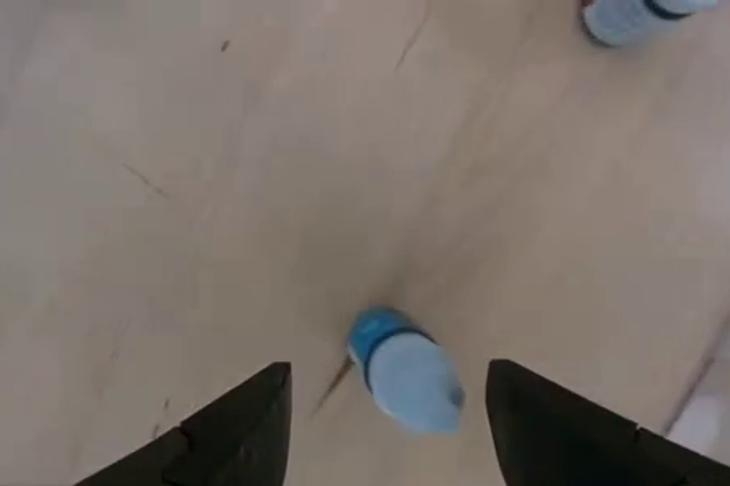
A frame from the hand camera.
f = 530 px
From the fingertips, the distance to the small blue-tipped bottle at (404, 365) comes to 8 millimetres.
